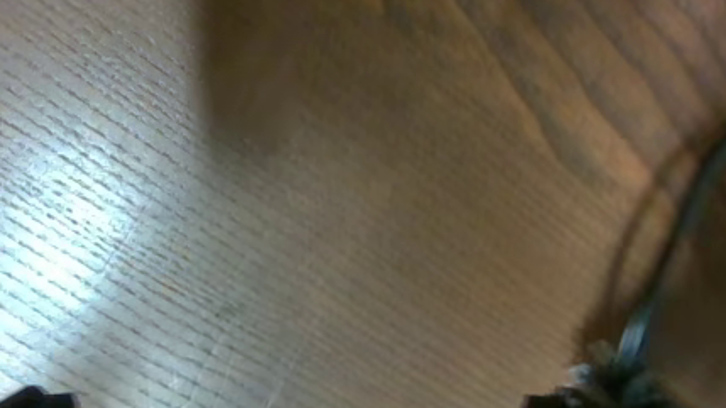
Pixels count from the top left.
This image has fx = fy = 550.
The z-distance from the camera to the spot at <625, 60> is 7.6 in.
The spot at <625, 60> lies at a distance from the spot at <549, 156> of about 1.5 in.
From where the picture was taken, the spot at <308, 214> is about 7.3 in away.
